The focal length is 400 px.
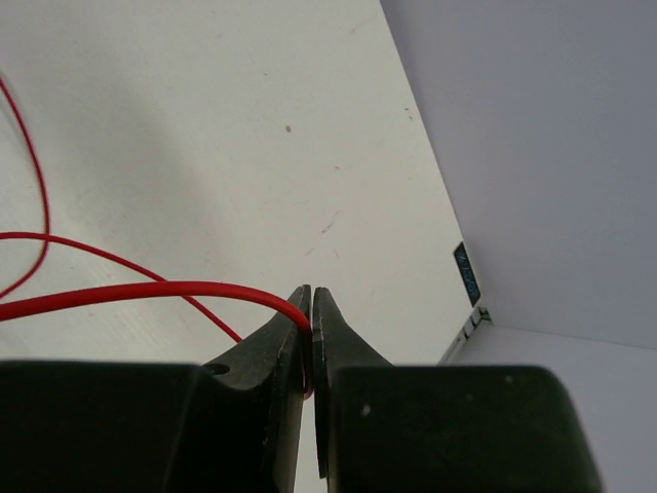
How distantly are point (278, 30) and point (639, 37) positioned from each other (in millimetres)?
339

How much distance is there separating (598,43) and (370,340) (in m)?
0.390

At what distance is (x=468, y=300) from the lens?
2.090ft

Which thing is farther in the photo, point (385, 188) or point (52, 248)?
point (385, 188)

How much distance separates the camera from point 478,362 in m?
0.646

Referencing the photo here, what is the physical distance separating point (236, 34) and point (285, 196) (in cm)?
15.6

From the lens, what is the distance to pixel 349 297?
46.6 centimetres

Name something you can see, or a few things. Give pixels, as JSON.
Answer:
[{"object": "cord", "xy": [133, 293]}]

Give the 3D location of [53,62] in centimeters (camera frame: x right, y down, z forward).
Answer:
(-19.3, -13.3, 27.8)

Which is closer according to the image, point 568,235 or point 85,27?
point 85,27

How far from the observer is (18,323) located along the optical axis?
0.266 meters

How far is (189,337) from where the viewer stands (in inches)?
13.51

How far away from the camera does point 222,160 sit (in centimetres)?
36.2

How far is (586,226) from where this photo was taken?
496 millimetres

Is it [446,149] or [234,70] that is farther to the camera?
[446,149]

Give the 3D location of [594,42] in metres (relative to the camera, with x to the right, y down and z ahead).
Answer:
(0.261, -0.206, 0.390)

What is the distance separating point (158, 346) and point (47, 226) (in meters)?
0.121

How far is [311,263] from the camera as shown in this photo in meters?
0.429
